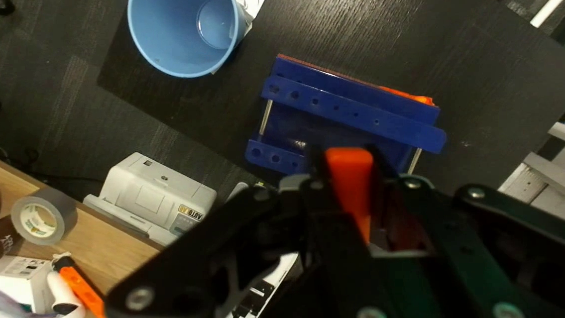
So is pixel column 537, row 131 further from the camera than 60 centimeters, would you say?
No
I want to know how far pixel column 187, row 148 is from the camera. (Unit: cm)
147.6 centimeters from the camera.
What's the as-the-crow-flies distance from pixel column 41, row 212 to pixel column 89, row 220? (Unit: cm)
I get 9.8 centimeters.
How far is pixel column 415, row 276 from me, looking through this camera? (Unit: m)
Maybe 0.089 meters.
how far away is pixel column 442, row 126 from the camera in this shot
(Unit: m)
Maybe 0.431 meters.
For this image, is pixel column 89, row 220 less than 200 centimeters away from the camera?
Yes
